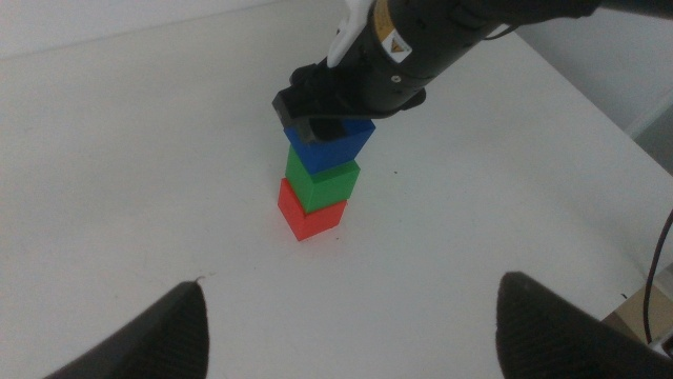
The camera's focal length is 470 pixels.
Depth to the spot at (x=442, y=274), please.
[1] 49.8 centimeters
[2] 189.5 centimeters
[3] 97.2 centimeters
[1] 49.8 centimeters

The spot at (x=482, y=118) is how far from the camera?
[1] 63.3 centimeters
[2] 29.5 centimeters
[1] 63.3 centimeters

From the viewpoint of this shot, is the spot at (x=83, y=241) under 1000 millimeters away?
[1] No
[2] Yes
[2] Yes

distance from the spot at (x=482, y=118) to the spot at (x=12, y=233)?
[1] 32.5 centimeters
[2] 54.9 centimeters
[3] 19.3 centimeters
[2] 54.9 centimeters

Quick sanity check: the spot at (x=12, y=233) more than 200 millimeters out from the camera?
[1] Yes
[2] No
[1] Yes

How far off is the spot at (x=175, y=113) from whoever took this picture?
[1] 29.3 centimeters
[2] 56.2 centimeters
[2] 56.2 centimeters

